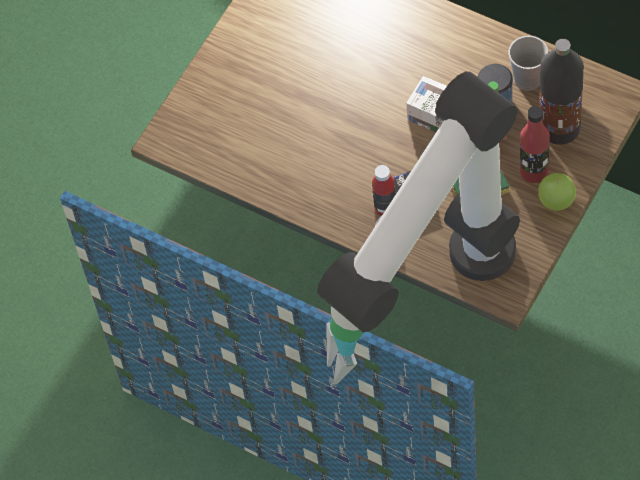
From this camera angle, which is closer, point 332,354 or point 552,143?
point 332,354

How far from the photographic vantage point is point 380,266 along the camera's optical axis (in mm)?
4394

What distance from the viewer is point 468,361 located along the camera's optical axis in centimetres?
562.8

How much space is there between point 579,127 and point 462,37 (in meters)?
0.35

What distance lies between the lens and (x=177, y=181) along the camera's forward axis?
5.93 m

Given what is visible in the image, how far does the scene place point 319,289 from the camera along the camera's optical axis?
4434mm

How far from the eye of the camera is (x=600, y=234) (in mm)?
5770

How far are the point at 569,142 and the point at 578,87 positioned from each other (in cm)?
19.7

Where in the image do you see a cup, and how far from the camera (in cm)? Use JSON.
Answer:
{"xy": [527, 61], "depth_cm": 507.0}

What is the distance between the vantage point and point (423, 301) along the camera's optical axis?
5715mm

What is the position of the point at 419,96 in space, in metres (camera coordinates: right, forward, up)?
(0.210, 4.995, 0.302)

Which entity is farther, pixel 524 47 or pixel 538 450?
pixel 538 450

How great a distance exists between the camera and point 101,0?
6.21 m

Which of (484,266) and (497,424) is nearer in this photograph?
(484,266)

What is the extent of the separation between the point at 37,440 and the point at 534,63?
1.51 meters

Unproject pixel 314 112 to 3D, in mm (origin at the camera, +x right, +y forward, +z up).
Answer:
(-12, 5075, 273)

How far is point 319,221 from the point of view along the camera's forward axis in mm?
4943

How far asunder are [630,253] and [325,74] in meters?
1.04
